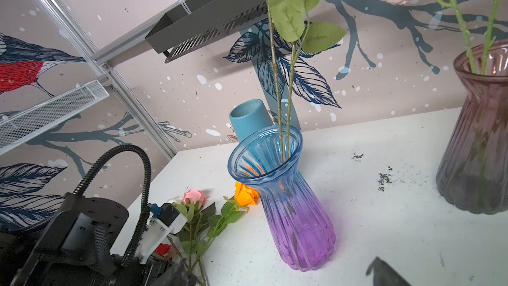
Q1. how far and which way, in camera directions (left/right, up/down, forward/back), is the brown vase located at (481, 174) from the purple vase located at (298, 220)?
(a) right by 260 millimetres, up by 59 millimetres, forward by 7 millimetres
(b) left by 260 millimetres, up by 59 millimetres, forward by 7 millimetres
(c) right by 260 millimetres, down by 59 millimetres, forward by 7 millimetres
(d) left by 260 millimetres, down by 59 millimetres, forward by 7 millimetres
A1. (a)

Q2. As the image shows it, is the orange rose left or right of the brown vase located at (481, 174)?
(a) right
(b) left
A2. (b)

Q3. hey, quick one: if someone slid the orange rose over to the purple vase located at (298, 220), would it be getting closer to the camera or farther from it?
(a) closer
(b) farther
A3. (a)

